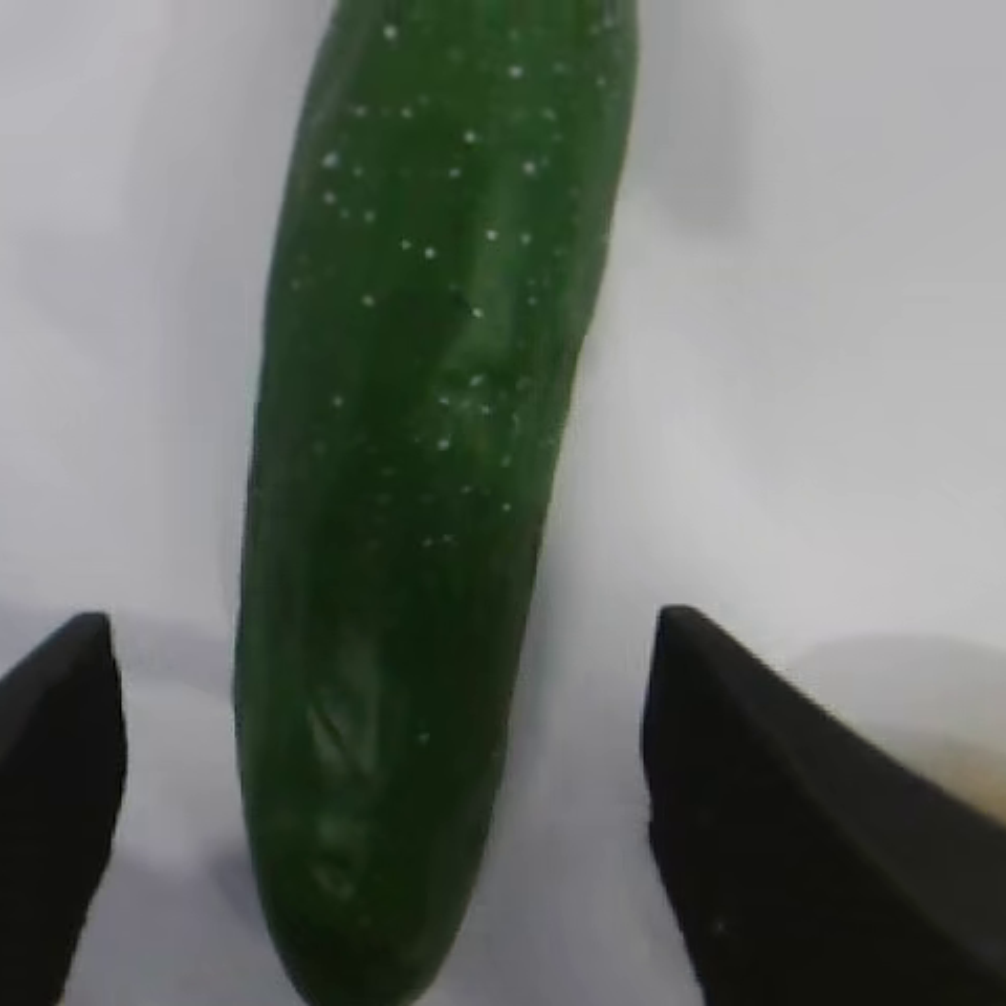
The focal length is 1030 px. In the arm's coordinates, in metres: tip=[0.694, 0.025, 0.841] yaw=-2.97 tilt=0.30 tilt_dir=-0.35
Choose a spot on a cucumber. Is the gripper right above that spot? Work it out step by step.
Cucumber: pixel (426, 483)
Spot straight below the gripper: (410, 619)
Error right in the image ≈ 0.001 m
Error up in the image ≈ 0.019 m
Image right, in the arm's axes = (cos(yaw), sin(yaw)) = (cos(-2.97), sin(-2.97)) = (-0.985, -0.171)
Image up, in the arm's axes = (-sin(yaw), cos(yaw)) = (0.171, -0.985)
Move = error right · image right + error up · image up = 0.001 · (-0.985, -0.171) + 0.019 · (0.171, -0.985) = (0.002, -0.019) m
Target = tip + move = (0.694, 0.025) + (0.002, -0.019) = (0.696, 0.006) m
Length of the move = √(0.002² + (-0.019)²) = 0.019 m
Lined up (within 0.02 m)? 0.019 < 0.02, so yes
